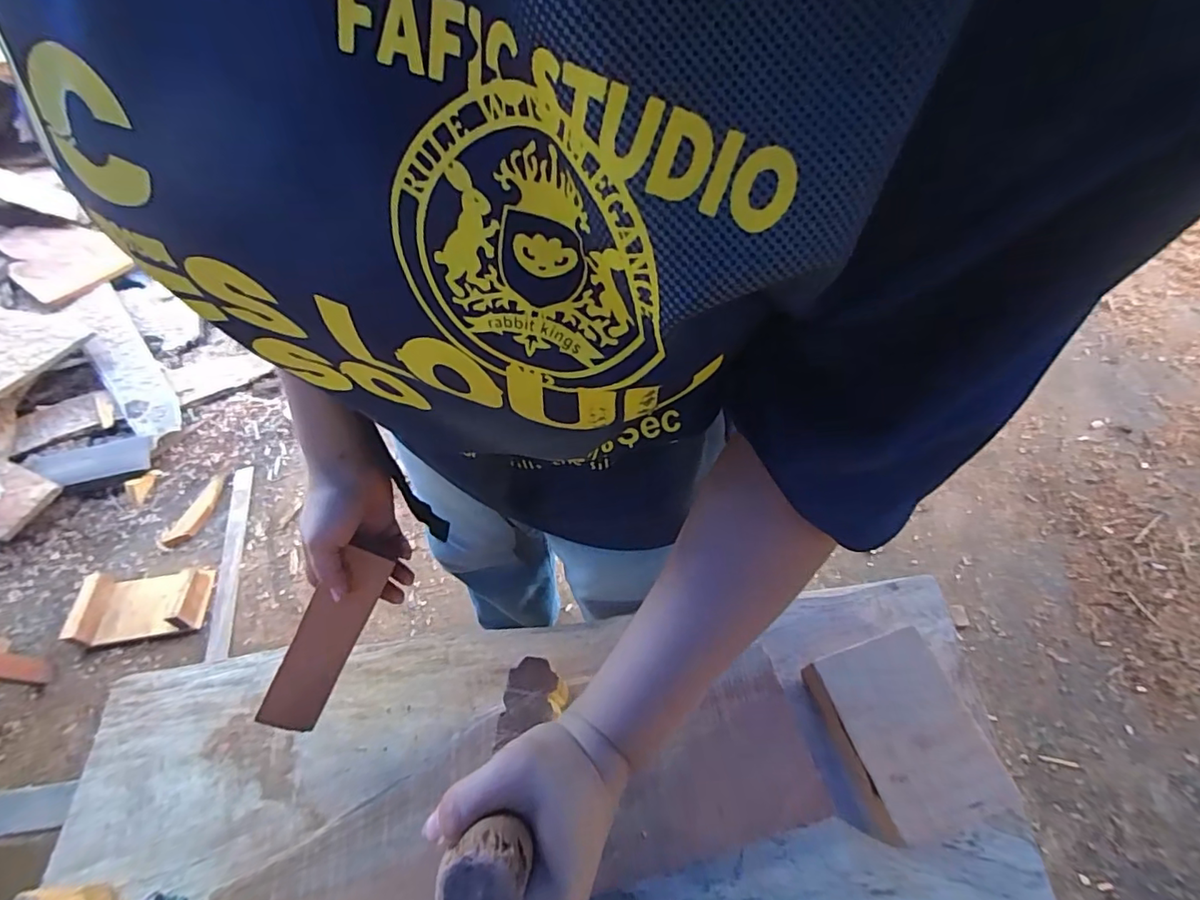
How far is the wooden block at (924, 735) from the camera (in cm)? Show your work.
Edge pixels: (867, 640), (957, 832)
Actual size ≈ 18.8 cm
Size in the image = √((957 − 867)² + (832 − 640)²) = 212 px
Focal length ≈ 540 px
Depth = focal length × actual size / size in the image = 540 × 18.8 / 212 = 47.9 cm
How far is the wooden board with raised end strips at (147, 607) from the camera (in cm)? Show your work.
Edge pixels: (68, 612), (209, 603)
Actual size ≈ 32.1 cm
Size in the image = √((209 − 68)² + (612 − 603)²) = 141 px
Depth = focal length × actual size / size in the image = 540 × 32.1 / 141 = 122.9 cm
